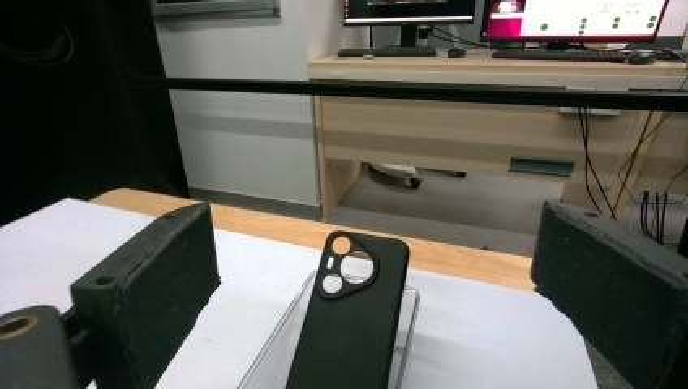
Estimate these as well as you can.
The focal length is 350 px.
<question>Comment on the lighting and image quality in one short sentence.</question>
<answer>The indoor lighting is fairly dim, and the image looks slightly soft but the main objects are clear.</answer>
<question>how far away is pixel (369, 227) from the camera in this shot
Answer in m.</question>
<answer>The distance from the camera to pixel (369, 227) is 1.694 m.</answer>
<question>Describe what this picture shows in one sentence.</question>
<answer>Two dark gripper jaws stand on either side of a black phone case and a clear plastic item on a white-covered table, with a desk and computer monitors in the background.</answer>
<question>Which is closer: pixel (547, 93), the phone case seen at (349, 323)?</question>
<answer>Depth-wise, of pixel (547, 93) and the phone case seen at (349, 323), the nearer is the phone case seen at (349, 323).</answer>
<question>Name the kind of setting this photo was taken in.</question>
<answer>An office or lab room</answer>
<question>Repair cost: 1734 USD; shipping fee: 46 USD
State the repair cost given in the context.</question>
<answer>1734 USD</answer>
<question>What depth would a depth sensor at the camera report for the point seen at (411, 320) (m)?</question>
<answer>The camera sees the point seen at (411, 320) at a depth of 0.279 m.</answer>
